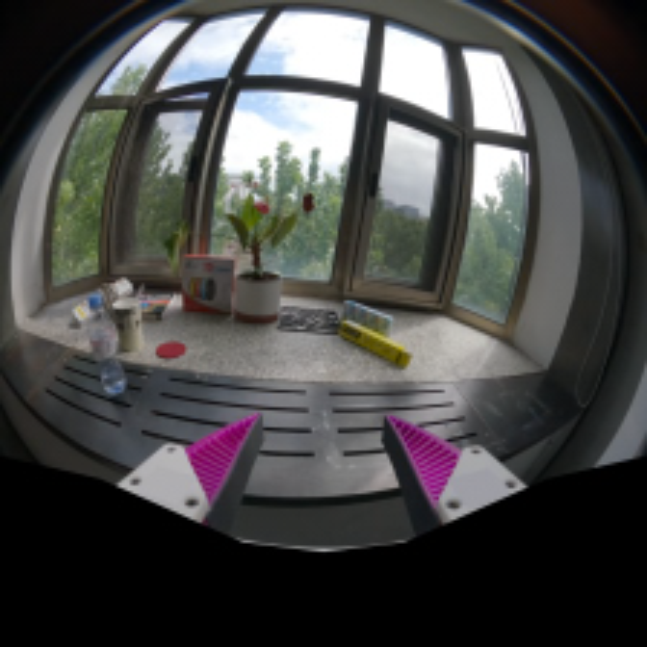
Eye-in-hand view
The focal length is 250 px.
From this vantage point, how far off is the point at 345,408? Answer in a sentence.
It's about 51.8 cm away.
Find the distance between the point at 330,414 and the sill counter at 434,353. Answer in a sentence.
I get 51.3 cm.
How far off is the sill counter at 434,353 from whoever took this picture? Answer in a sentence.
The camera is 83.1 cm from the sill counter at 434,353.
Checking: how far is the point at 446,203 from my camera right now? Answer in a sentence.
The camera is 114.5 cm from the point at 446,203.
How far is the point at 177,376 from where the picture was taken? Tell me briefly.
About 50.7 cm from the camera.
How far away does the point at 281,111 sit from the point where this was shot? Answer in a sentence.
That's 90.5 cm.
